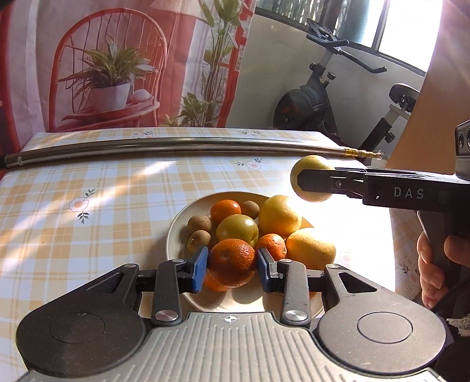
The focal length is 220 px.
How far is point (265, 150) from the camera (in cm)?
47.8
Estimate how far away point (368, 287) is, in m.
0.070
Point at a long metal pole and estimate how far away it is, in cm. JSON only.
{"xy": [87, 150], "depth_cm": 32.8}
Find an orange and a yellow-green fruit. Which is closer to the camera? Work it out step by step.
Orange: pixel (232, 259), depth ≈ 13.7 cm
Yellow-green fruit: pixel (309, 246), depth ≈ 22.2 cm
Comparison: 13.7 < 22.2
Closer: orange
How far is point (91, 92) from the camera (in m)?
0.486
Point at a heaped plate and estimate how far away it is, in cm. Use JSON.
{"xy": [248, 297], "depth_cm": 21.1}
